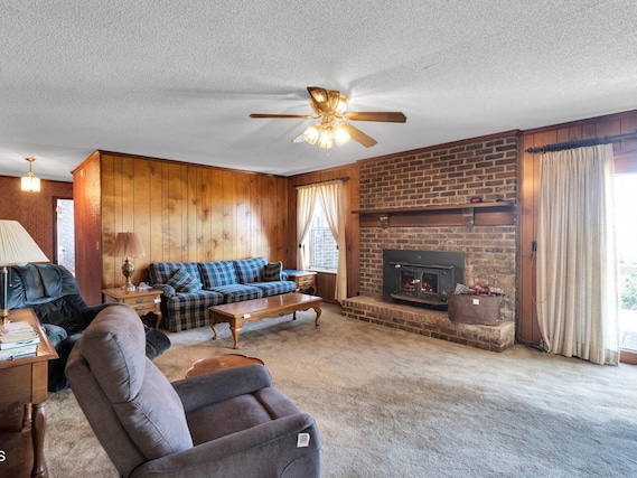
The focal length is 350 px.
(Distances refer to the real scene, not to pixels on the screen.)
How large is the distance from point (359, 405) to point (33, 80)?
336cm

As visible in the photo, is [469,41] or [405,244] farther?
[405,244]

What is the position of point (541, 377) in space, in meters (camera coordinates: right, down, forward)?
(1.95, 1.22, 3.18)

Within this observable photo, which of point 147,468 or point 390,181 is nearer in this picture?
point 147,468

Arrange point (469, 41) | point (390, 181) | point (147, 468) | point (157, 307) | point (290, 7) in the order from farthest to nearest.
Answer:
1. point (390, 181)
2. point (157, 307)
3. point (469, 41)
4. point (290, 7)
5. point (147, 468)

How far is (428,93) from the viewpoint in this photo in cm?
288

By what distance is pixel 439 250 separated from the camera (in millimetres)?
4717

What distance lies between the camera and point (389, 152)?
202 inches

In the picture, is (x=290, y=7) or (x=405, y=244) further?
(x=405, y=244)

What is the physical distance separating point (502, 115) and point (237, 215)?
4.30 meters

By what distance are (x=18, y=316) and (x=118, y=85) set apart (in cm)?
183

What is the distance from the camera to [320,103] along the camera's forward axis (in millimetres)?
2772

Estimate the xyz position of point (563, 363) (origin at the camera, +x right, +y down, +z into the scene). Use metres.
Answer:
(2.38, 1.21, 3.53)

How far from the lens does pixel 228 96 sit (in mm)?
2845

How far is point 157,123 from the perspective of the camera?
351cm

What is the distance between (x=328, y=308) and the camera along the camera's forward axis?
589cm

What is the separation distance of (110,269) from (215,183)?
212cm

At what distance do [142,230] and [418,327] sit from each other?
4035 mm

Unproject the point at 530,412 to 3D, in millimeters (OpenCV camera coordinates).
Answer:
(1509, 1241, 2581)

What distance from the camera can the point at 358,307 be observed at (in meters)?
5.11

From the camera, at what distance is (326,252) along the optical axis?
256 inches

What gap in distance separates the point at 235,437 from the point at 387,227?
4291mm

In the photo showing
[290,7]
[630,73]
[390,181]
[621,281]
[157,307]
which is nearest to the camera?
[290,7]
